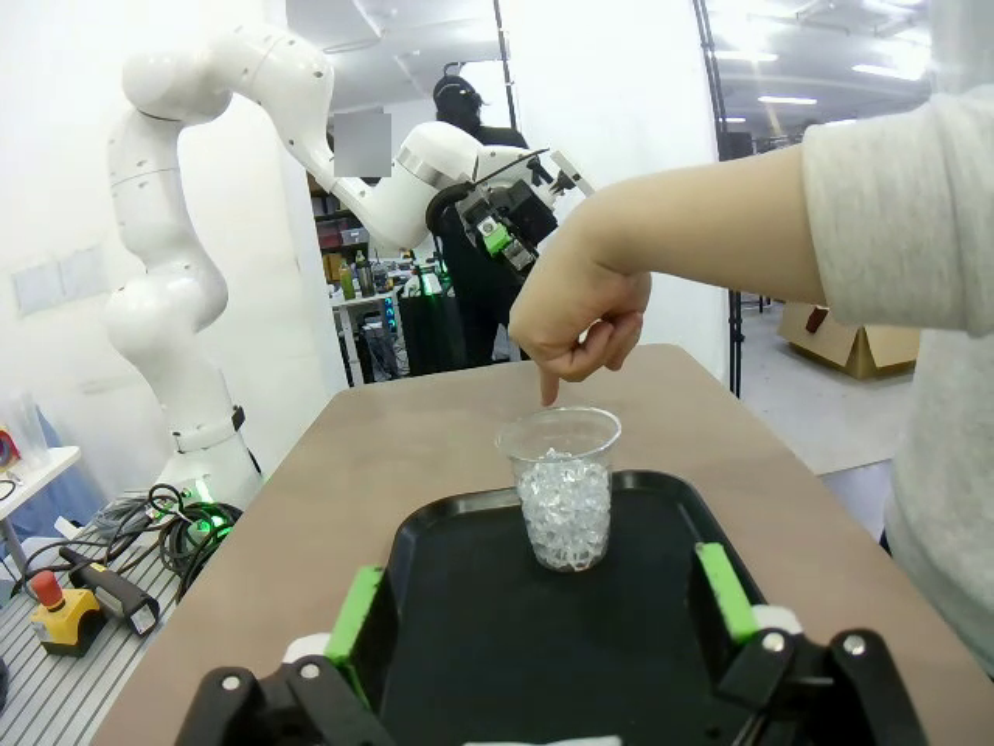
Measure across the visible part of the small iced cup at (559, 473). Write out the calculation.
Actual span ≈ 12.1 cm
Endpoints: (559, 407), (559, 571)
Span in pixels = 571 - 407 = 164 px
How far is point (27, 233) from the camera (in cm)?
163.9
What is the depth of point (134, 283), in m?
0.630
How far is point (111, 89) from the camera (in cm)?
149.3
